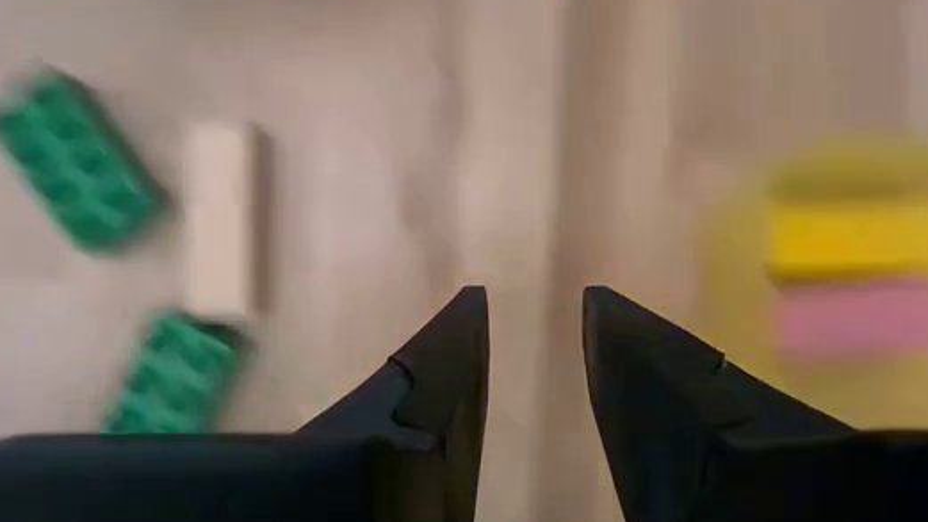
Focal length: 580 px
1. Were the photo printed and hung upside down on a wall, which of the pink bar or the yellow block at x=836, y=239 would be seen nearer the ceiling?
the pink bar
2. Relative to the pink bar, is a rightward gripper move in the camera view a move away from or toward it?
toward
